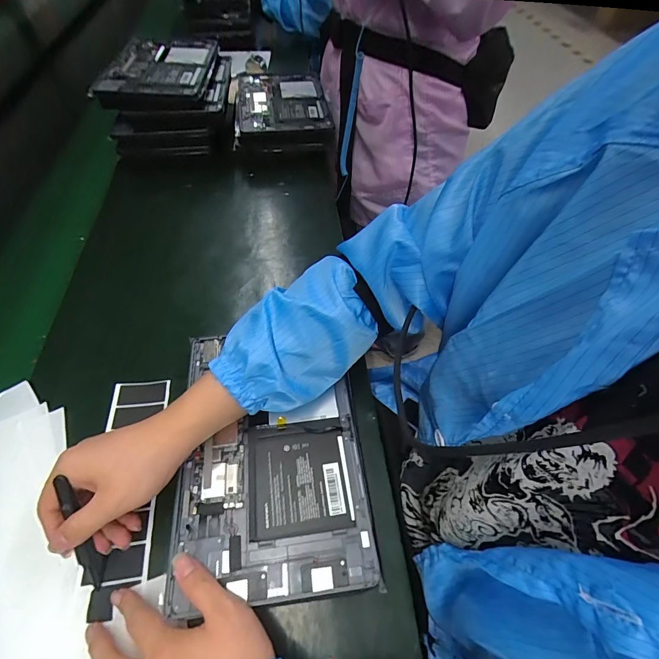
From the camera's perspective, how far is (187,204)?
0.623 m

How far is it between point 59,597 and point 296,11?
1.406 meters

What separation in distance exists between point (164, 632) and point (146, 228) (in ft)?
1.755

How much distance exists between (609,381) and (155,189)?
2.302ft

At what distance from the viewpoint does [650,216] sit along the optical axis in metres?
0.169

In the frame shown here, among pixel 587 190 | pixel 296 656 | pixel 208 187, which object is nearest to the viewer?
pixel 587 190

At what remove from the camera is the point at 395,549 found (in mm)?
320

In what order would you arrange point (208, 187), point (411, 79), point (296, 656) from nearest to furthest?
point (296, 656) < point (411, 79) < point (208, 187)

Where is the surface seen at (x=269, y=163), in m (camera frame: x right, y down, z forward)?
(-0.114, -0.311, 0.667)

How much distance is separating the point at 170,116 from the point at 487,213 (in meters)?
0.622

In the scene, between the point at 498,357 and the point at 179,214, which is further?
the point at 179,214

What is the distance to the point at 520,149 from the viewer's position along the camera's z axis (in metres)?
0.222

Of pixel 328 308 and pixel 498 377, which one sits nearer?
pixel 498 377

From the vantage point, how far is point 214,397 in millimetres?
301

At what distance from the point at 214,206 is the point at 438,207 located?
1.530 ft

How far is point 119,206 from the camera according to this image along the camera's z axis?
23.43 inches

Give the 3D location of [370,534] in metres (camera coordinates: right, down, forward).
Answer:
(0.035, 0.175, 0.306)

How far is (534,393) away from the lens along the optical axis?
204 mm

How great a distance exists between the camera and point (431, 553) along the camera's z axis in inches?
13.20

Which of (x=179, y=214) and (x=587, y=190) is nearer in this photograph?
(x=587, y=190)

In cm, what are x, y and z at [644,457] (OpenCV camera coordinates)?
(14.8, 6.0, 16.8)

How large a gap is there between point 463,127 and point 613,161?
563mm

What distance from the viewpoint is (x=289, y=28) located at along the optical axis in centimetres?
112.4
